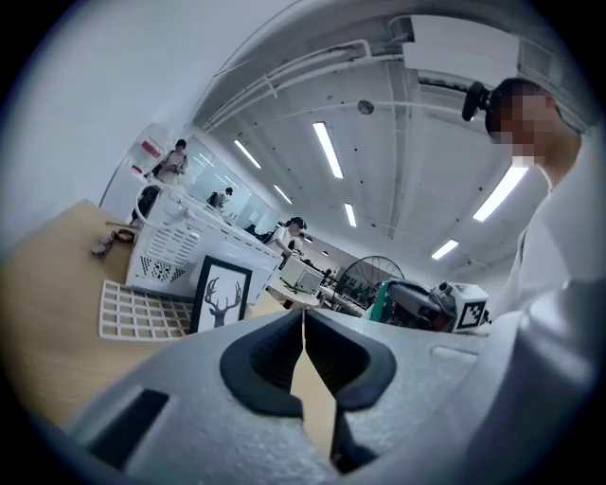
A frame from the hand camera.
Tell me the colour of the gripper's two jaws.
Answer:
The gripper's two jaws are black.
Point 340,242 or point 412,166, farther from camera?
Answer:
The farther one is point 340,242.
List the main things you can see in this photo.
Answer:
Gripper jaws, framed picture, white appliance, white rack, table, people, ceiling lights, fan.
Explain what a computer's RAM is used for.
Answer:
RAM temporarily holds the data and programs that a computer is currently using.
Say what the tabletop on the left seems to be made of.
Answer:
The tabletop seems to be made of wood or a wood-look laminate.
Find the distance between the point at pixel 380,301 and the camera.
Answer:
Maybe 0.7ft.
